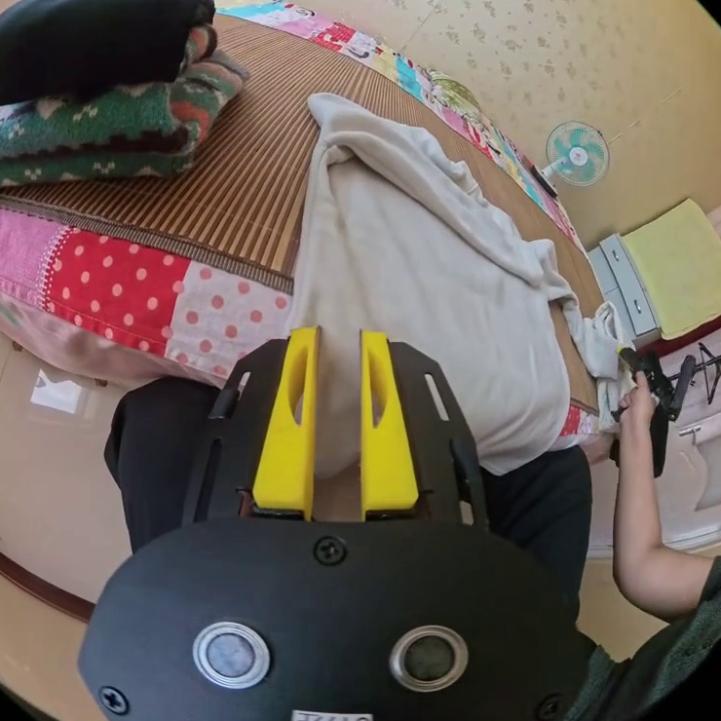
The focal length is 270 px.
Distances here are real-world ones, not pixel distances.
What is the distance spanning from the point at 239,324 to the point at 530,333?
401 mm

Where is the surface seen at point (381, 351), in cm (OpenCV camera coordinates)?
(0.8, -0.4, 11.1)

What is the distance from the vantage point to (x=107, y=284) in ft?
0.43

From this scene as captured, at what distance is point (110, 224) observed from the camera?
5.15 inches

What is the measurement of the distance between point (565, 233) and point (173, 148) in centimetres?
143.2

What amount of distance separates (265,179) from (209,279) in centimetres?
12.3

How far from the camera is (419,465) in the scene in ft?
0.24

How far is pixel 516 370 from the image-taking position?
33.1cm

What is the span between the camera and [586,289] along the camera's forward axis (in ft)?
2.71

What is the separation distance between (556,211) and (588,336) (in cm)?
87.1

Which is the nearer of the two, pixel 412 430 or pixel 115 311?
pixel 412 430

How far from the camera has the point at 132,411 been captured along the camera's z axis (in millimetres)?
202

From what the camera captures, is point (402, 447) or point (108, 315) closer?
point (402, 447)

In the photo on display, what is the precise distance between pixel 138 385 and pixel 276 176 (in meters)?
0.26

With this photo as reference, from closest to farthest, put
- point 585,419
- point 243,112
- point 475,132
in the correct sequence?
point 243,112
point 585,419
point 475,132

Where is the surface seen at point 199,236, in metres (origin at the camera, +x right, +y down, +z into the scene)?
(-0.116, -0.088, 0.164)

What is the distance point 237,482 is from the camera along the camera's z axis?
6.4 centimetres

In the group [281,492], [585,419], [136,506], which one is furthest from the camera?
[585,419]

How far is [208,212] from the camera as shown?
0.17 metres

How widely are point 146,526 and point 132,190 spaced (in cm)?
27.6

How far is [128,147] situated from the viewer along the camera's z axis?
99mm

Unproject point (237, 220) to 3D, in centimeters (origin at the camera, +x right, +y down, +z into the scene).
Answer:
(-9.6, -10.9, 18.4)

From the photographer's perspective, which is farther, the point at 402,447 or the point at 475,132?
the point at 475,132
